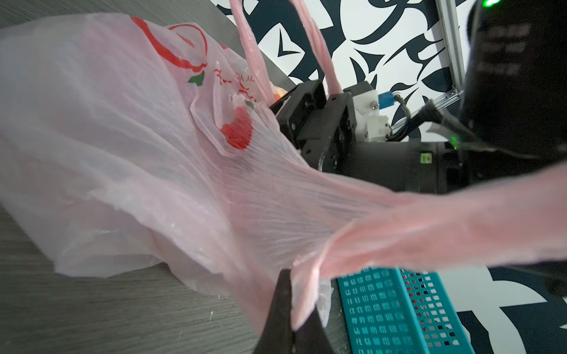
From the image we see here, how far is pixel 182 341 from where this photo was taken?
145mm

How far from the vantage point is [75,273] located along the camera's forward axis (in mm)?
121

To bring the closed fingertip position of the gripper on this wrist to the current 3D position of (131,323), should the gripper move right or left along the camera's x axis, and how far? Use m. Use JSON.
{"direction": "left", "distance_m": 0.104}

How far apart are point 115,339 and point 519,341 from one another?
871mm

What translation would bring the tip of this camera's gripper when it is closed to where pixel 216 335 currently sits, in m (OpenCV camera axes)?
(-0.061, 0.077, 0.068)

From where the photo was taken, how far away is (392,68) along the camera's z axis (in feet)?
2.20

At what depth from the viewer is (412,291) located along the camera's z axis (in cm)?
41.5

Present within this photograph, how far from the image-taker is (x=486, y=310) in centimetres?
57.0

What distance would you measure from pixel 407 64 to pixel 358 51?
19.8 centimetres

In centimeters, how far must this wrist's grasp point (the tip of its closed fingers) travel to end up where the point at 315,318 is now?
3.3

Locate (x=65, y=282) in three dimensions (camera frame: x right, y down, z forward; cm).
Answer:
(-13.3, 6.2, 11.7)

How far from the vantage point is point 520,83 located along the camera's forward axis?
0.06 metres

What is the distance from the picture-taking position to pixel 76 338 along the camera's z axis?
112mm

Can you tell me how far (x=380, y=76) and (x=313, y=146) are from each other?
2.323 ft

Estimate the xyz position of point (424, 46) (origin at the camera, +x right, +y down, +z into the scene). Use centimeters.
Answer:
(42.1, -36.3, 62.6)

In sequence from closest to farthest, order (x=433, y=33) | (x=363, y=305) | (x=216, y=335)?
(x=216, y=335), (x=363, y=305), (x=433, y=33)

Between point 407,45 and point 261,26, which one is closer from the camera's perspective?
point 261,26

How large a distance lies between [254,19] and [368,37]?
0.33 metres

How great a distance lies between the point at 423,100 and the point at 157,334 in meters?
1.00

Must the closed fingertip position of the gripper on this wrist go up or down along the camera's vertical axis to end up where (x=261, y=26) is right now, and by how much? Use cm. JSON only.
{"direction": "up", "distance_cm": 39.0}

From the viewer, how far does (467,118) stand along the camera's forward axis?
0.272 ft

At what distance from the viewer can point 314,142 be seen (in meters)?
0.12

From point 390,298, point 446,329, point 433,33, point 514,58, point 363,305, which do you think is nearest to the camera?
point 514,58

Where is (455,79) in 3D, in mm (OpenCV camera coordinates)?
(596, -302, 719)

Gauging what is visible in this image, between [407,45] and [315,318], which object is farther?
[407,45]

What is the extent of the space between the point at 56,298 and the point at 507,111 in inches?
8.99
